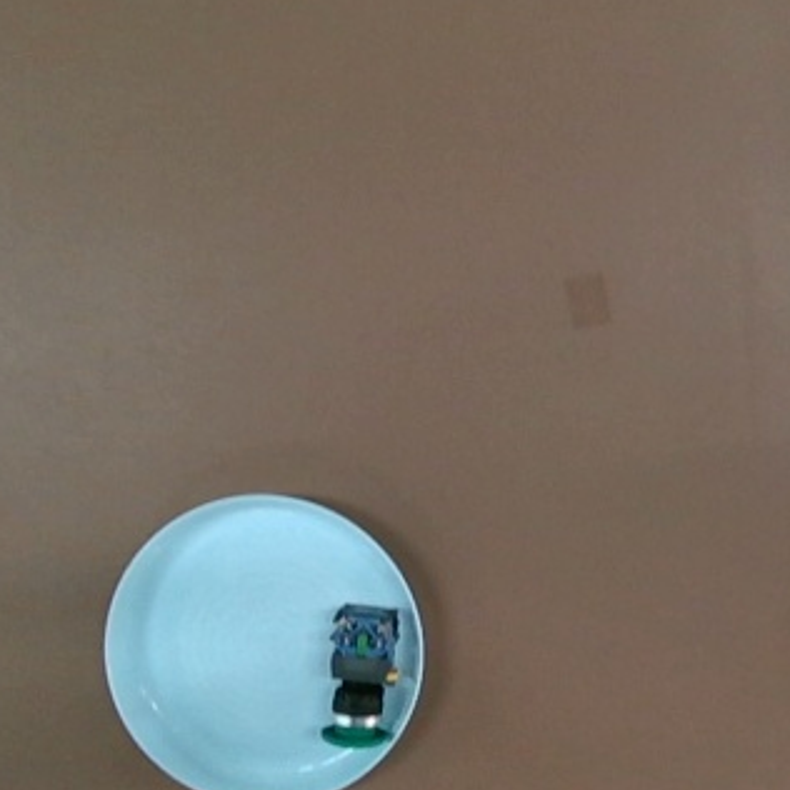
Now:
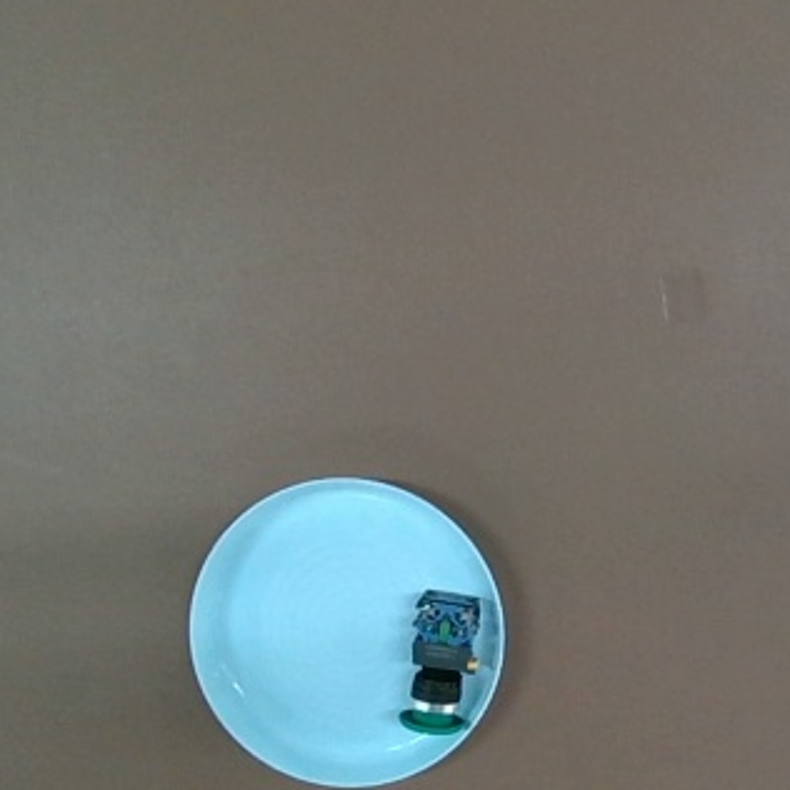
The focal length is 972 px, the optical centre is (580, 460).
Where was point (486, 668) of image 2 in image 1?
[407, 679]
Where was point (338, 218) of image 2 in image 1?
[239, 236]
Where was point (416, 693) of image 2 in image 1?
[337, 708]
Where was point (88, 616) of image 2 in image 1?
[2, 647]
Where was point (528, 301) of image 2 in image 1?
[433, 311]
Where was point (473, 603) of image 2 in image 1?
[391, 615]
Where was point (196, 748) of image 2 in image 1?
[118, 776]
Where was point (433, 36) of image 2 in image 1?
[326, 52]
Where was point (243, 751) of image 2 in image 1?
[167, 776]
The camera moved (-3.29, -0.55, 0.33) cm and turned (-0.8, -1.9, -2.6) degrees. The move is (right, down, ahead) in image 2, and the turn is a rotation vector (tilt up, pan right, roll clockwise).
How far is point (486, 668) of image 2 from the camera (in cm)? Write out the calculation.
Match in image 1: (407, 679)
Lens distortion: small
With the camera's turn undone = (407, 679) rotated by (0.8, 1.9, 2.6) degrees = (431, 656)
Shift in x = 431 - 486 = -55 px
Pixels from centre = 431 - 580 = -149 px
Depth = (focal length × move right - pixels from centre × move ahead) / shift = (972 × (-3.29) - (-149) × 0.33) / (-55) = (-3197.88 - (-49.17)) / (-55) = -3148.71 / (-55) = 57.2 cm
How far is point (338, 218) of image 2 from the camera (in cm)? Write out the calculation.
Match in image 1: (239, 236)
Lens distortion: small
With the camera's turn undone = (239, 236) rotated by (0.8, 1.9, 2.6) degrees = (284, 210)
Shift in x = 284 - 338 = -54 px
Pixels from centre = 284 - 580 = -296 px
Depth = (focal length × move right - pixels from centre × move ahead) / shift = (972 × (-3.29) - (-296) × 0.33) / (-54) = (-3197.88 - (-97.68)) / (-54) = -3100.2 / (-54) = 57.4 cm
